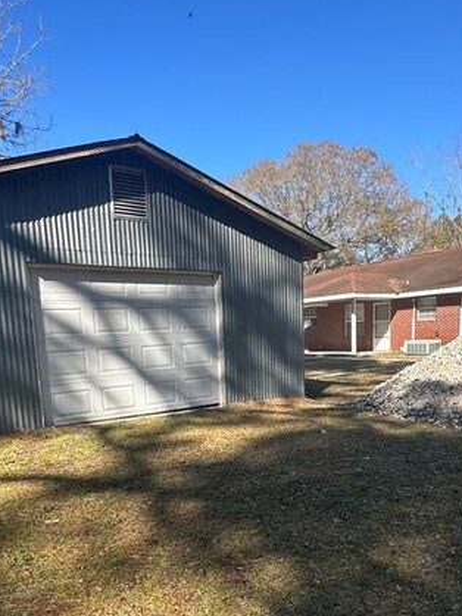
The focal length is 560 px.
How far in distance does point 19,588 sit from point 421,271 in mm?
23712

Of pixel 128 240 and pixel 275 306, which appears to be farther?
pixel 275 306

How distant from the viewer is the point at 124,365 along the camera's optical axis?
955 cm

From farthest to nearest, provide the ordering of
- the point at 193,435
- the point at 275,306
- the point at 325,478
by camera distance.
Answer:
the point at 275,306 → the point at 193,435 → the point at 325,478

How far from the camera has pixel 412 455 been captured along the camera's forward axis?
663cm

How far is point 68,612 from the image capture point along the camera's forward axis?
3.10m

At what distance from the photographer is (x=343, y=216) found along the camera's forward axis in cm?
4011

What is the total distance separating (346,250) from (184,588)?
39.0 m

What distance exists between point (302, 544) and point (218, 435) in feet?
13.9

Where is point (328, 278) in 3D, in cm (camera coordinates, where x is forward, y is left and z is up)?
(2880, -491, 127)

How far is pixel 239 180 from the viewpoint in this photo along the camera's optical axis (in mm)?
41573

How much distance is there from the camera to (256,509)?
4.80 meters

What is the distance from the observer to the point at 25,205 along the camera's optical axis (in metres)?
8.83

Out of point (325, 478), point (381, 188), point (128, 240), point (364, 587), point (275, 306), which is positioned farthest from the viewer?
point (381, 188)

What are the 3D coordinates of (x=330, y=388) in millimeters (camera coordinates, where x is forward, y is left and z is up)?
(13407, -2407, -1984)

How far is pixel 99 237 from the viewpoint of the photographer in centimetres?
938

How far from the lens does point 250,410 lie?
33.7ft

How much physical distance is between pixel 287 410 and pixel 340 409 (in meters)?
0.98

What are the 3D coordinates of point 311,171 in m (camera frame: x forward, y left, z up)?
(39.13, -5.29, 8.45)

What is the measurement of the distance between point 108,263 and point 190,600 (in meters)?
6.84

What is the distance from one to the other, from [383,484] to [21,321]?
5.80m

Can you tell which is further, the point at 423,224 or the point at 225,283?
the point at 423,224

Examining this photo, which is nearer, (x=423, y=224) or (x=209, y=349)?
(x=209, y=349)
